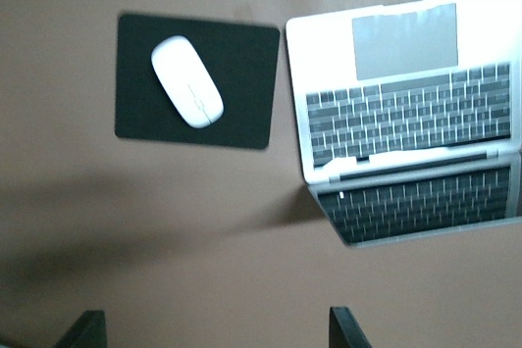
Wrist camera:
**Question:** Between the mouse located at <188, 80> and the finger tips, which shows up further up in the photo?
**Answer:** The mouse located at <188, 80>.

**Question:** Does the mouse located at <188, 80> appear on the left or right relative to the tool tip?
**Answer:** Left.

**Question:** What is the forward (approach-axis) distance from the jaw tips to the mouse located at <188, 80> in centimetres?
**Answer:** 32.4 cm.

